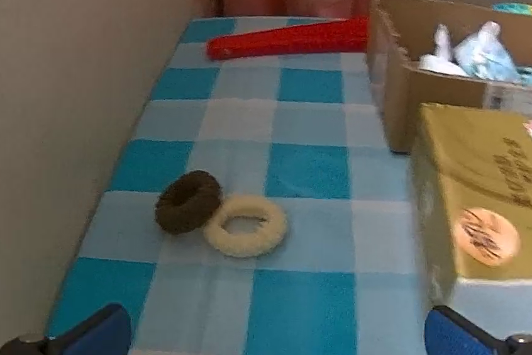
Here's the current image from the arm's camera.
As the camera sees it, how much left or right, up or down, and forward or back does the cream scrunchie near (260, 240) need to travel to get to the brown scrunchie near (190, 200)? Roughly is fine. 4 cm to the left, 2 cm up, 1 cm forward
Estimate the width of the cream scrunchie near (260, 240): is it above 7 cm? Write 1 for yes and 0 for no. 0
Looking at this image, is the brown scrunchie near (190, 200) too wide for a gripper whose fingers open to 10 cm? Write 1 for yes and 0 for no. 0
